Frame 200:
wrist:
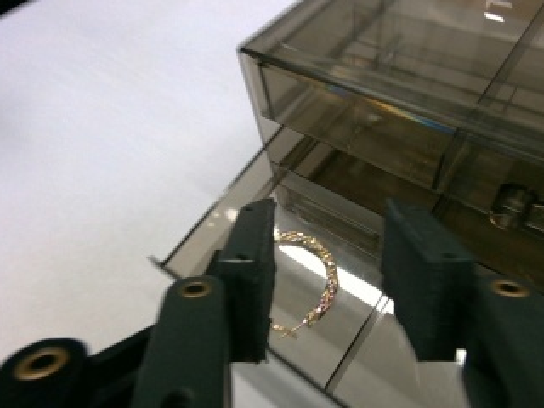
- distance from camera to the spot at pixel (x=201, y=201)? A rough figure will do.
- About 23 centimetres
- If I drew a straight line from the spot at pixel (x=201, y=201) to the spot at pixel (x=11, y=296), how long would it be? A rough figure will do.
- About 12 centimetres
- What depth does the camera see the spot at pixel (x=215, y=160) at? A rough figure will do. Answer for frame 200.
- About 25 centimetres
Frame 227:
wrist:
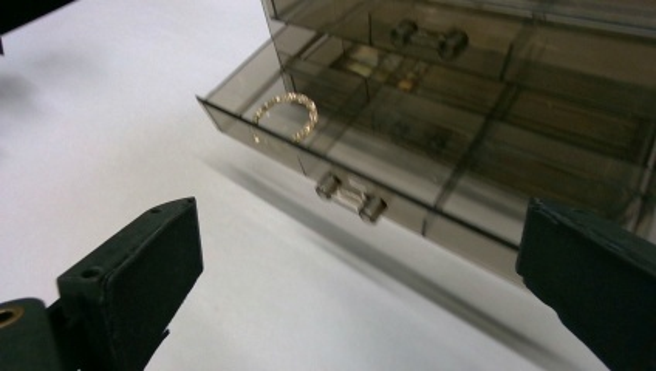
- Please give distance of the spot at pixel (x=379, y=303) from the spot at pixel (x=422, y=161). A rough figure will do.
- About 10 centimetres
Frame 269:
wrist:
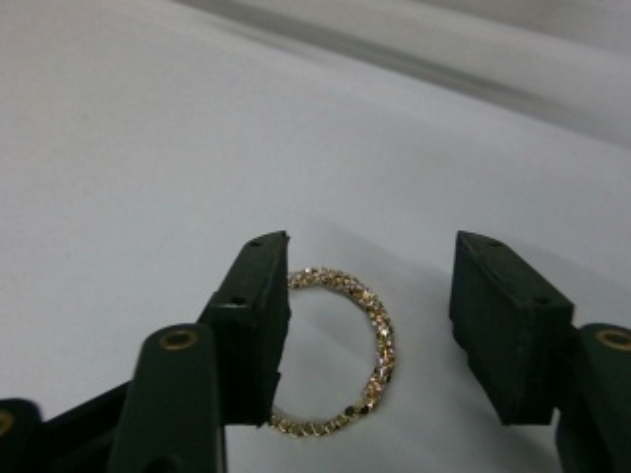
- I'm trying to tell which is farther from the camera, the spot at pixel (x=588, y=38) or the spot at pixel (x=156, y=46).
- The spot at pixel (x=156, y=46)
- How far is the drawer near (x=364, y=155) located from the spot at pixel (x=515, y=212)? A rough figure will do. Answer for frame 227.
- About 10 centimetres
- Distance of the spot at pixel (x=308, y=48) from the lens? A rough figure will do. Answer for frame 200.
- About 15 centimetres
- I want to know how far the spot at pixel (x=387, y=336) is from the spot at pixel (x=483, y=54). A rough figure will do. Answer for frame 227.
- About 14 centimetres
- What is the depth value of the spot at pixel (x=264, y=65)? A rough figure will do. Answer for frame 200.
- About 14 centimetres
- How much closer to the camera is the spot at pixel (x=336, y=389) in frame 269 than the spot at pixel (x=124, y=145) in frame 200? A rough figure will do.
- 17 centimetres
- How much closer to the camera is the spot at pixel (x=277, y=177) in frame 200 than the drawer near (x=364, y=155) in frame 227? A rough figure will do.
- 6 centimetres
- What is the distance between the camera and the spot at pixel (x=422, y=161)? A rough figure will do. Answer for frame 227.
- About 22 centimetres
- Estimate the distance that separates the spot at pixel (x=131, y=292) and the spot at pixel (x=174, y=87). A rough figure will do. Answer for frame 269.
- About 8 centimetres
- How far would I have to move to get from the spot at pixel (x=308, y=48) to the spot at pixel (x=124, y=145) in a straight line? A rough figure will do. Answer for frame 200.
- About 18 centimetres
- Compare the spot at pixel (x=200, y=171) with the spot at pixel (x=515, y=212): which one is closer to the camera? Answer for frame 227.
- The spot at pixel (x=515, y=212)
